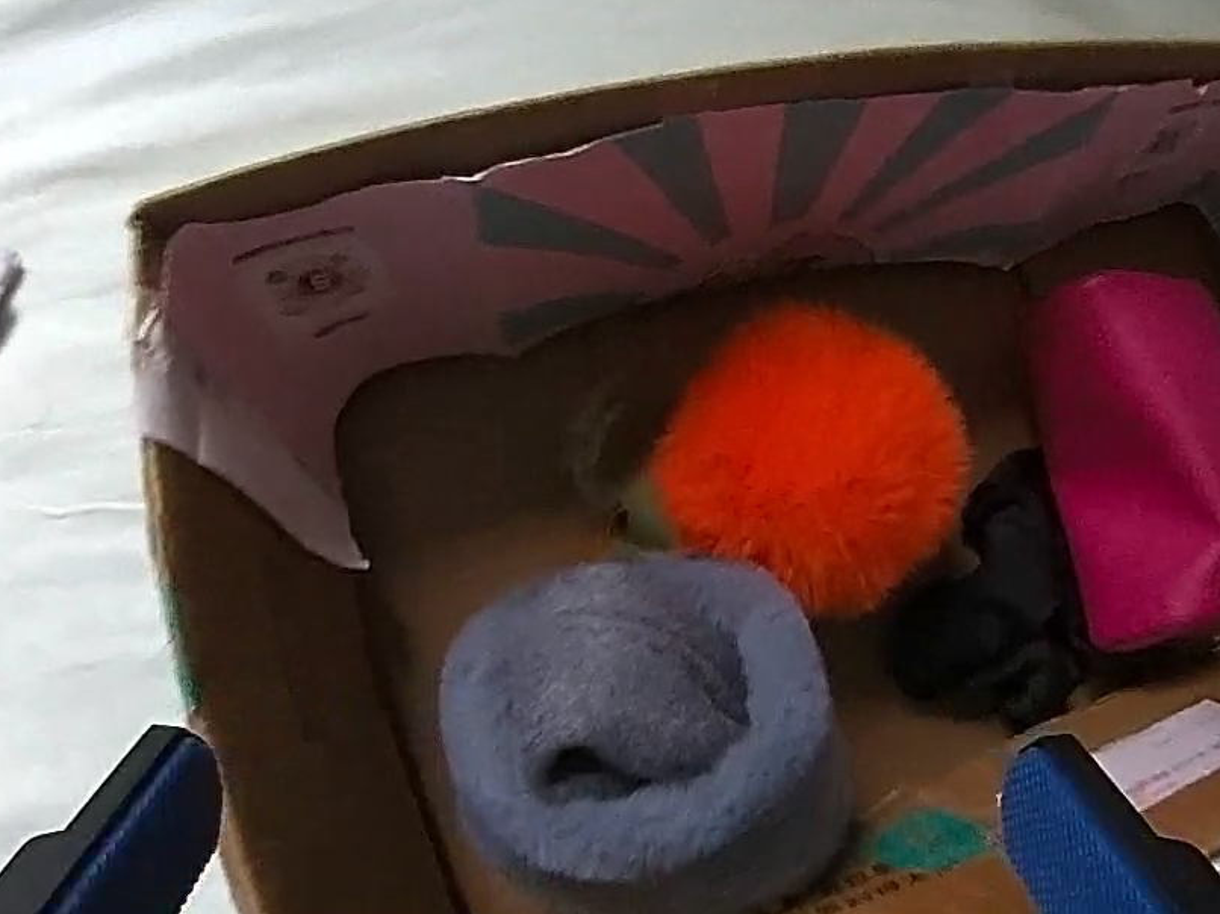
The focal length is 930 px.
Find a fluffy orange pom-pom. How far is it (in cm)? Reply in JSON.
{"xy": [812, 453], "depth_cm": 17.5}
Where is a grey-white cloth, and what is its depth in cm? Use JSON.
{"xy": [703, 774], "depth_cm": 14.3}
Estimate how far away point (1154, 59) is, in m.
0.16
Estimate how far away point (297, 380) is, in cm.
19.1
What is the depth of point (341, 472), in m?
0.21
